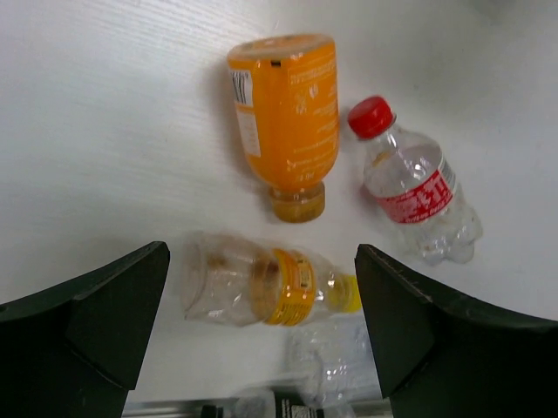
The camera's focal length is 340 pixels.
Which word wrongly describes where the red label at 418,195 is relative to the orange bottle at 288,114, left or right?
left

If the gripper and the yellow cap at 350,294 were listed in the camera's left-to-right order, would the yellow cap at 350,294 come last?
yes

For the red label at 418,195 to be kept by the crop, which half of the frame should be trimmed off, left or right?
left

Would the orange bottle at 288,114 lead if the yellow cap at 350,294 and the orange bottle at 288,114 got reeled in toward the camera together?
yes

